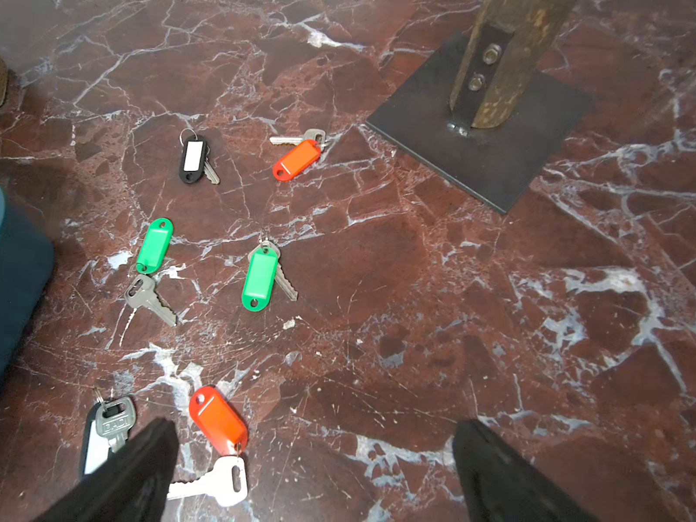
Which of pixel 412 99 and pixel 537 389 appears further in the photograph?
pixel 412 99

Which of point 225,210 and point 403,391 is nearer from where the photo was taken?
point 403,391

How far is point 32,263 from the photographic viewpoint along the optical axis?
18.8 centimetres

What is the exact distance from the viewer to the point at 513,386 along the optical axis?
205mm

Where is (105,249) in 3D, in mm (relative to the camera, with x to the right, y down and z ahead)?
(-211, -9, 230)

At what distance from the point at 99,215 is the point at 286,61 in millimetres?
237

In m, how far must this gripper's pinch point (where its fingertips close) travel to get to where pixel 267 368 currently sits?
0.120

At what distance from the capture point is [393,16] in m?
0.337

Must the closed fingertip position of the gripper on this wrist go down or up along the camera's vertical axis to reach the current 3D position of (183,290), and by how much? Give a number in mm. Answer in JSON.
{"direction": "up", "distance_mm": 29}

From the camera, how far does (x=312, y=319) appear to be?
0.215 meters

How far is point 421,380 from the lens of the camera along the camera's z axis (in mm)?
204

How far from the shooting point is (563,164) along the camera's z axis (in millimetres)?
268

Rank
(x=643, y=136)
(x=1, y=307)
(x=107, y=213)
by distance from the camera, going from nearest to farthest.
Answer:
(x=1, y=307), (x=107, y=213), (x=643, y=136)

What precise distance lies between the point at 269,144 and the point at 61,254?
0.671 feet

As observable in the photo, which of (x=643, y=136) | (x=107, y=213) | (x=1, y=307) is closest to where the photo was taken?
(x=1, y=307)

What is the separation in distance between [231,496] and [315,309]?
0.400 ft

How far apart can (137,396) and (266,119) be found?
0.249m

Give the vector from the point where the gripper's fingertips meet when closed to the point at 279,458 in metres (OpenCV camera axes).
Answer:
(-0.034, 0.067, 0.089)

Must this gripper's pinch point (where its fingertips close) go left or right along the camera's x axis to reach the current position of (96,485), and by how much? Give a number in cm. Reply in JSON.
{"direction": "left", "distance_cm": 4.6}

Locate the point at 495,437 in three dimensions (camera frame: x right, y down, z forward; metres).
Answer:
(0.040, 0.046, 0.087)

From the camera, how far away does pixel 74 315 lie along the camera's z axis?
20.9 centimetres

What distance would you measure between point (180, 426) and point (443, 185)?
26.4cm

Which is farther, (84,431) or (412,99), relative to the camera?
(412,99)

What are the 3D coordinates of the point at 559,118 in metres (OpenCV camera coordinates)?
(0.183, -0.117, 0.282)

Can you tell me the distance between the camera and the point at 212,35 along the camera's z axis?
0.328 m

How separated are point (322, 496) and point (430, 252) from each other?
0.172 m

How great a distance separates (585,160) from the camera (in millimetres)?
270
